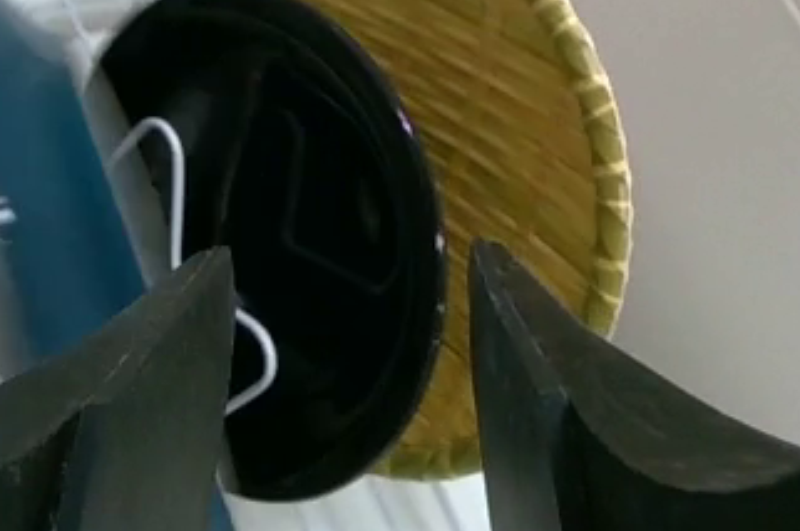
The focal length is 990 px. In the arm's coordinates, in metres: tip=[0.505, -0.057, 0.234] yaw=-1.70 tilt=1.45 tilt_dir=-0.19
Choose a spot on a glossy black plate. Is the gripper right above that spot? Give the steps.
Glossy black plate: pixel (316, 197)
Spot straight below the gripper: (85, 525)
Offset right in the image ≈ 0.027 m
Offset up in the image ≈ 0.063 m
Image right, in the arm's axes = (cos(yaw), sin(yaw)) = (cos(-1.70), sin(-1.70)) = (-0.129, -0.992)
Image up, in the arm's axes = (-sin(yaw), cos(yaw)) = (0.992, -0.129)
Move = offset right × image right + offset up × image up = 0.027 × (-0.129, -0.992) + 0.063 × (0.992, -0.129) = (0.059, -0.035) m
Target = tip + move = (0.505, -0.057) + (0.059, -0.035) = (0.564, -0.092) m
Length of the move = √(0.059² + (-0.035)²) = 0.069 m
Lined up (within 0.02 m)? 0.069 ≥ 0.02, so no
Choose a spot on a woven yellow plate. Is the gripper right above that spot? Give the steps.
Woven yellow plate: pixel (518, 73)
Spot straight below the gripper: (85, 525)
Offset right in the image ≈ 0.061 m
Offset up in the image ≈ 0.082 m
Image right, in the arm's axes = (cos(yaw), sin(yaw)) = (cos(-1.70), sin(-1.70)) = (-0.129, -0.992)
Image up, in the arm's axes = (-sin(yaw), cos(yaw)) = (0.992, -0.129)
Move = offset right × image right + offset up × image up = 0.061 × (-0.129, -0.992) + 0.082 × (0.992, -0.129) = (0.073, -0.071) m
Target = tip + move = (0.505, -0.057) + (0.073, -0.071) = (0.578, -0.128) m
Length of the move = √(0.073² + (-0.071)²) = 0.102 m
Lined up (within 0.02 m)? 0.102 ≥ 0.02, so no
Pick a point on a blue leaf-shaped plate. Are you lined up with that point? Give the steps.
Blue leaf-shaped plate: pixel (8, 150)
Spot straight below the gripper: (85, 525)
Offset right in the image ≈ -0.050 m
Offset up in the image ≈ 0.054 m
Image right, in the arm's axes = (cos(yaw), sin(yaw)) = (cos(-1.70), sin(-1.70)) = (-0.129, -0.992)
Image up, in the arm's axes = (-sin(yaw), cos(yaw)) = (0.992, -0.129)
Move = offset right × image right + offset up × image up = -0.050 × (-0.129, -0.992) + 0.054 × (0.992, -0.129) = (0.060, 0.043) m
Target = tip + move = (0.505, -0.057) + (0.060, 0.043) = (0.565, -0.014) m
Length of the move = √(0.060² + 0.043²) = 0.074 m
Lined up (within 0.02 m)? 0.074 ≥ 0.02, so no
